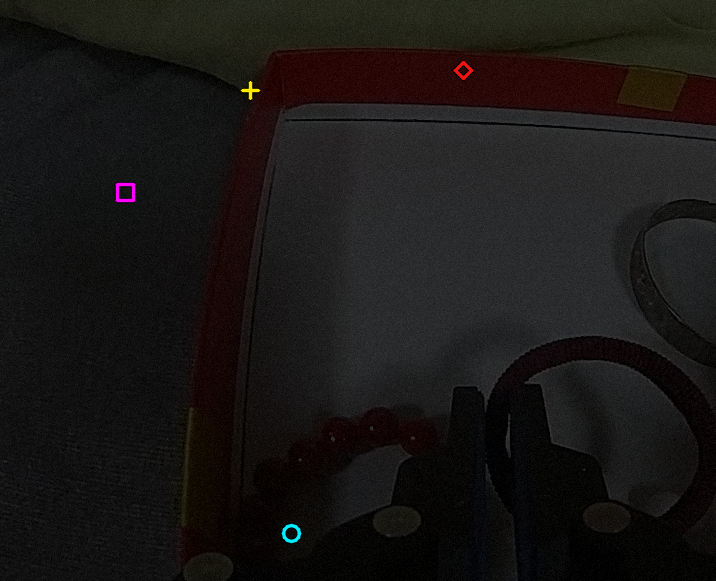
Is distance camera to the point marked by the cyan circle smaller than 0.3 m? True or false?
true

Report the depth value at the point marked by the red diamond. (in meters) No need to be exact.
It's about 0.19 m away.

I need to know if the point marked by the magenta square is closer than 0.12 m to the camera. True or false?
false

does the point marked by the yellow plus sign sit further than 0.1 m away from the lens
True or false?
true

